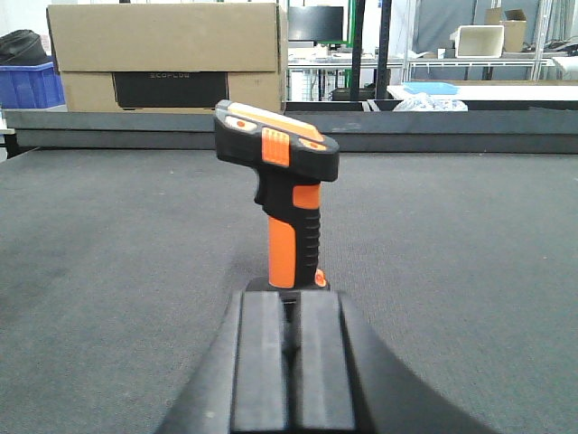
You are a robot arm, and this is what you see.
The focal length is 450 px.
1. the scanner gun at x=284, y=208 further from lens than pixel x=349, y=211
No.
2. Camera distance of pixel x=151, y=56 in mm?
947 mm.
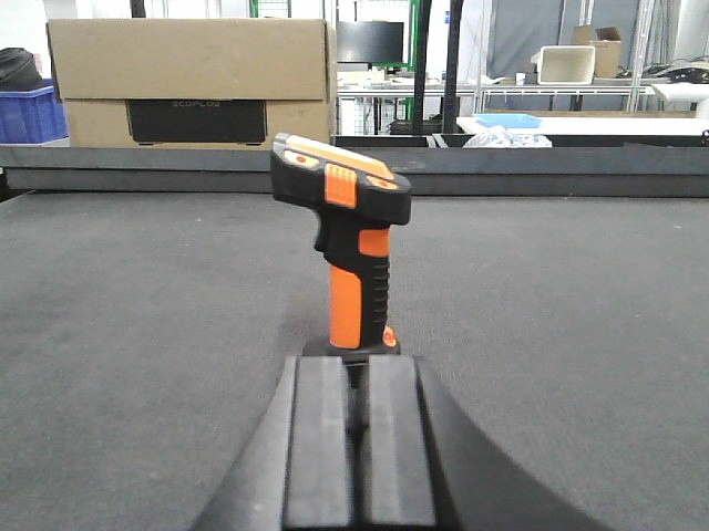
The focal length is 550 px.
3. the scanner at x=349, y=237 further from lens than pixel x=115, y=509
Yes.
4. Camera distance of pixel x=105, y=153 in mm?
988 mm.
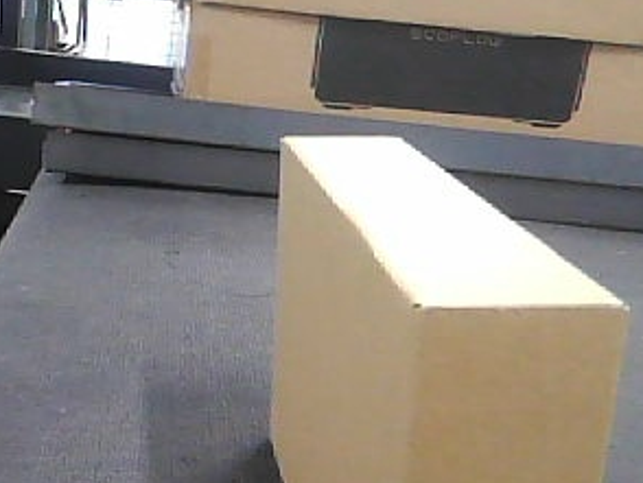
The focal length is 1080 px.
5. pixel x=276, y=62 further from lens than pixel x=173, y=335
Yes.
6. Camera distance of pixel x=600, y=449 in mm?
291 mm.
